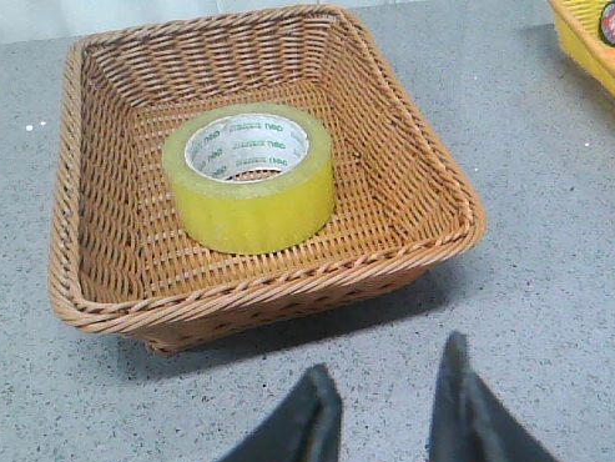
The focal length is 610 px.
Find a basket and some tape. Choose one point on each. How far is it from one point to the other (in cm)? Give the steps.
Basket: at (127, 274), depth ≈ 38.5 cm
Tape: at (233, 215), depth ≈ 38.6 cm
Gap in the image plane ≈ 7.5 cm
Depth gap = 38.6 - 38.5 = 0.1 cm
Distance = sqrt(gap in the image plane^2 + depth gap^2) = sqrt(7.5^2 + 0.1^2) = 7.5 cm
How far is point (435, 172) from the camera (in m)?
0.405
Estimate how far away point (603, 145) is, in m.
0.533
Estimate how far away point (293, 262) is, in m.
0.411
